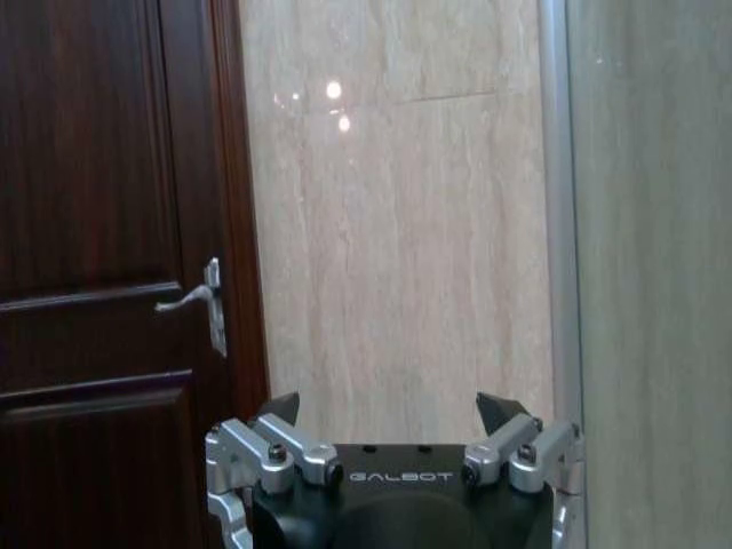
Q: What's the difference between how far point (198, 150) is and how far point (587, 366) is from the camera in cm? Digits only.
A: 10.4
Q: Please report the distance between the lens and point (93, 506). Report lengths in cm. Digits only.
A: 78.1
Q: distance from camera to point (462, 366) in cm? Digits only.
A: 67.4
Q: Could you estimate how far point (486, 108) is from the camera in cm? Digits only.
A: 65.4
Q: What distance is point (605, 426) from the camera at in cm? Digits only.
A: 64.7
